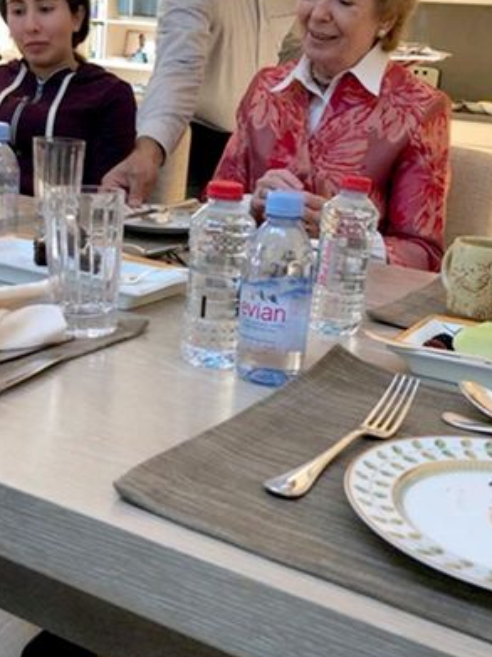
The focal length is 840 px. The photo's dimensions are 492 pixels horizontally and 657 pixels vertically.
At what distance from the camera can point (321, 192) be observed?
4.96 feet

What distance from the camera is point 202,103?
224 centimetres

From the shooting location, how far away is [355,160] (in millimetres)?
1501

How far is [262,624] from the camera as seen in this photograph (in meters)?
0.42

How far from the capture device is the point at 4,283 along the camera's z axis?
3.12ft

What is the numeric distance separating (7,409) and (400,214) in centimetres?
101

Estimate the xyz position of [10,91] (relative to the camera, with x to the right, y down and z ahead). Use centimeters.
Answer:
(-57, -58, 201)

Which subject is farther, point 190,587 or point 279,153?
point 279,153

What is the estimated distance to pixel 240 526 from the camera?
0.48 m

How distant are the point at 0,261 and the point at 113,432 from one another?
431mm

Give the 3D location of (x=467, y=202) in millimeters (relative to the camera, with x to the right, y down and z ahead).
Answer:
(439, -251, 1667)

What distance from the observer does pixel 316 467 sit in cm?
55

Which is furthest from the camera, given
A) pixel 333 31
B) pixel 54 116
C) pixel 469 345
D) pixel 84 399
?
pixel 54 116

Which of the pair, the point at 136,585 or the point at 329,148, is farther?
the point at 329,148

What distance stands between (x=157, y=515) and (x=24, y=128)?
165 centimetres

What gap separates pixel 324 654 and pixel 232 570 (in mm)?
64

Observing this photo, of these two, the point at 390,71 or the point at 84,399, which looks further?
the point at 390,71

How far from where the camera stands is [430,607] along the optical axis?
0.43 metres

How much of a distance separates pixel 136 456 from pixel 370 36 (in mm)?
1190

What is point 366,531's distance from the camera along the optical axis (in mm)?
491

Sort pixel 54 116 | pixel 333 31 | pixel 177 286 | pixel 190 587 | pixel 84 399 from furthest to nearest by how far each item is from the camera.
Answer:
pixel 54 116 > pixel 333 31 > pixel 177 286 > pixel 84 399 > pixel 190 587

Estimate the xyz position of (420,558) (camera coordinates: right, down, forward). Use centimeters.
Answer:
(9, 12, 45)

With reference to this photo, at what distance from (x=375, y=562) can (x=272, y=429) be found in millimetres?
172
